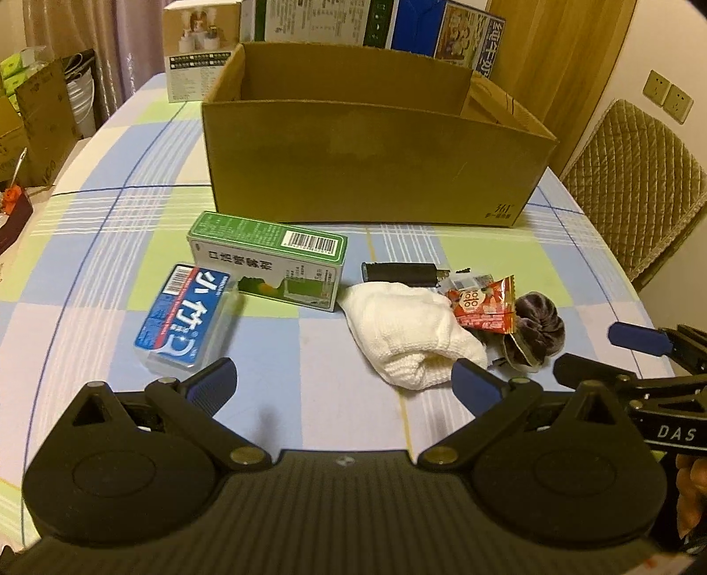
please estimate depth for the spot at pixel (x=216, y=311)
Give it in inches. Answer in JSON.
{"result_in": 8.3}

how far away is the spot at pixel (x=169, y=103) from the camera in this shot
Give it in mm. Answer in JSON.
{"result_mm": 465}

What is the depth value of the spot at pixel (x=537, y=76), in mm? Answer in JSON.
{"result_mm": 648}

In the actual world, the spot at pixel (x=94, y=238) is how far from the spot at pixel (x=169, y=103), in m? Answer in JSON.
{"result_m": 0.337}

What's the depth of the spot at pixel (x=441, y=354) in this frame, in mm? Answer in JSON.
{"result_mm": 200}

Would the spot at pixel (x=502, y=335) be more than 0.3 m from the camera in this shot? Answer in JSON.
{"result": false}

